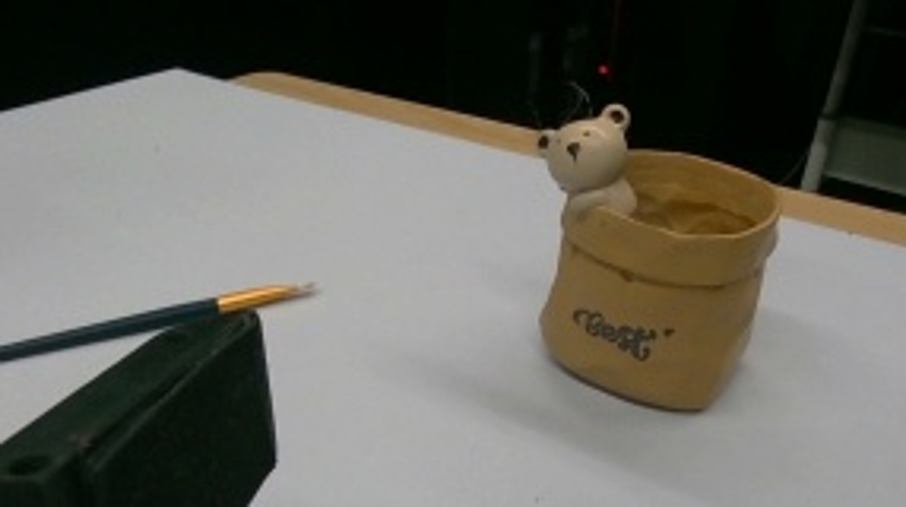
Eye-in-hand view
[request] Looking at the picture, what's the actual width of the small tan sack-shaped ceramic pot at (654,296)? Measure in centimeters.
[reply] 7.1
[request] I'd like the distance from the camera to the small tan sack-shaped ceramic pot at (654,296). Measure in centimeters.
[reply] 23.5
